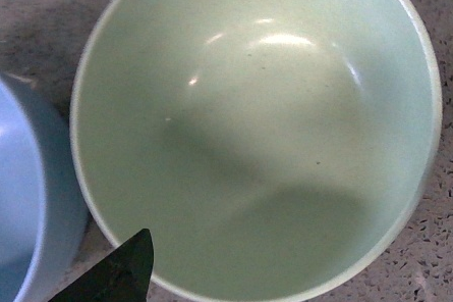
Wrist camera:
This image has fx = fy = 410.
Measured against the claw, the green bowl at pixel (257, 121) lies left.
